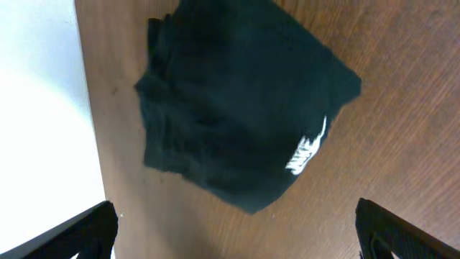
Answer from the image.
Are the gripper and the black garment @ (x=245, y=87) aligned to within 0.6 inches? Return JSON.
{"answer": false}
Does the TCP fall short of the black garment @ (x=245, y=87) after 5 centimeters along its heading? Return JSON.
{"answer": true}
